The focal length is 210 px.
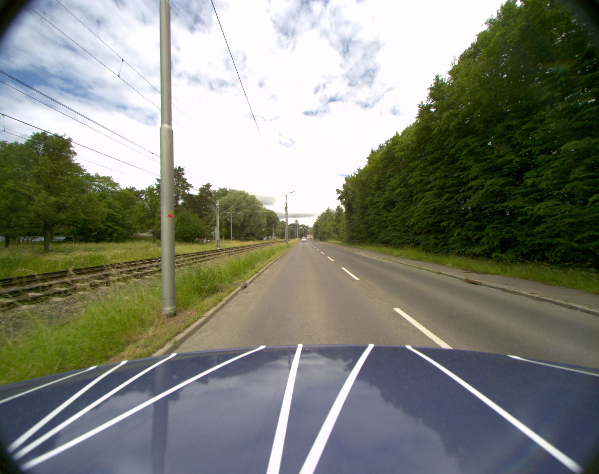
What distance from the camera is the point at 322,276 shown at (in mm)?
8967

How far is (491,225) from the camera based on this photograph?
37.2ft

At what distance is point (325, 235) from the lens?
7160 centimetres

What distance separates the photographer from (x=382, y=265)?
12509mm

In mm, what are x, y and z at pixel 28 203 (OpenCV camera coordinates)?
(-24220, -3146, 18682)

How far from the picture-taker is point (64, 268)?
1344cm

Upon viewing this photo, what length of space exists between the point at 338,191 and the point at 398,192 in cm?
1909

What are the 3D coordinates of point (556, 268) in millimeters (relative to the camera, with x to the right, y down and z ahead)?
(10463, 1185, 8618)

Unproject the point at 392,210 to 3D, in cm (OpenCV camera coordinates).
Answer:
(968, -310, 2229)

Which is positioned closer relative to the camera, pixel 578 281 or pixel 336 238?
pixel 578 281

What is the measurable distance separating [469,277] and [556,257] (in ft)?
10.8

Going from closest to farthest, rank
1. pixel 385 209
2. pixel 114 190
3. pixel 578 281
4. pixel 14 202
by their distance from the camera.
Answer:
pixel 578 281 → pixel 14 202 → pixel 385 209 → pixel 114 190

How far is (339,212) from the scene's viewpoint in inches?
2169

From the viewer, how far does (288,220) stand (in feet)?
113

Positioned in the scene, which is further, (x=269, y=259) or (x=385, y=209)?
(x=385, y=209)

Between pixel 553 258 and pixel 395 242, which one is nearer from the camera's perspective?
pixel 553 258

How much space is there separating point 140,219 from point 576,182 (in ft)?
129

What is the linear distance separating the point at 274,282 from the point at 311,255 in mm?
11701

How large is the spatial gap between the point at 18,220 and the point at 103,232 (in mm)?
24835

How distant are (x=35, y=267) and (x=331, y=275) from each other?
1690 centimetres

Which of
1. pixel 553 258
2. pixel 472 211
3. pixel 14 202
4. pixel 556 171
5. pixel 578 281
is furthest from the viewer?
pixel 14 202

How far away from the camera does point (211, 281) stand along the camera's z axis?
5.98 metres

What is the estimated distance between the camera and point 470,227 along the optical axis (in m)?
12.1
